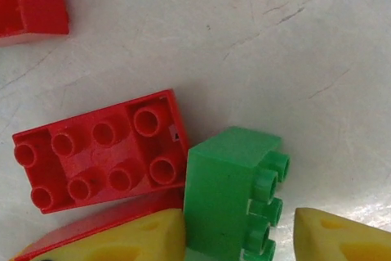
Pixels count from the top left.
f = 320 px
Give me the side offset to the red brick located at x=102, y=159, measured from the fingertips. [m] 0.047 meters to the left, approximately.
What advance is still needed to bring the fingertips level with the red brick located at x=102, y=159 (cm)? Something like 2.3 centimeters.
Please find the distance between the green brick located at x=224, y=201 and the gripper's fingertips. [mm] approx 11 millimeters
